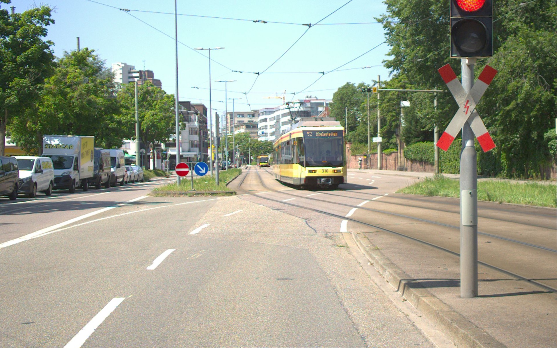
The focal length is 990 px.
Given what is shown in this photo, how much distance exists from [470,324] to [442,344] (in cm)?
31

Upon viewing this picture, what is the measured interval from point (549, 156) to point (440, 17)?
11.3 metres

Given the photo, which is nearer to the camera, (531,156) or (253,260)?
(253,260)

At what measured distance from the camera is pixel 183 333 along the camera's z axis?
8.51 metres

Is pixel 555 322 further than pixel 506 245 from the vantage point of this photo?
No

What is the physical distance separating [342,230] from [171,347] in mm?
11914

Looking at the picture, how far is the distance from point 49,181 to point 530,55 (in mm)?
23610

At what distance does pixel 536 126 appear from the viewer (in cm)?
4778

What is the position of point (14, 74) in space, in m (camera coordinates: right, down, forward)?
(-13.21, -4.82, 50.17)

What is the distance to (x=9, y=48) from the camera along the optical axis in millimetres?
54702

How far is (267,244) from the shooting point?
17.1 metres

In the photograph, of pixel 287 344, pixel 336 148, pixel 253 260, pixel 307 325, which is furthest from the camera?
pixel 336 148

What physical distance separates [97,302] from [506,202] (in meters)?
19.9

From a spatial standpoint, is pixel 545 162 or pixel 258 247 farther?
pixel 545 162

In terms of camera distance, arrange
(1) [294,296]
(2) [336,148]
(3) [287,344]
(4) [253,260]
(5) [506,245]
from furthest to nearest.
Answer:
(2) [336,148] > (5) [506,245] > (4) [253,260] > (1) [294,296] > (3) [287,344]

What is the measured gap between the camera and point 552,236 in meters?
17.0

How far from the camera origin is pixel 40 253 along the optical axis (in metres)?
15.9

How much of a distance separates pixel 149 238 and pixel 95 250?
236 cm

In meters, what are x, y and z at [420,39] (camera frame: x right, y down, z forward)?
(8.29, -7.48, 57.17)

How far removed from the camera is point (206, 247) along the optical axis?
16572 millimetres

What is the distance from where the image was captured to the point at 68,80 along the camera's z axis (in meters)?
59.4

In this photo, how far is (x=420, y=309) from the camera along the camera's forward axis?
982 centimetres

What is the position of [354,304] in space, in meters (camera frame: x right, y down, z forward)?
(0.80, 1.36, 10.18)
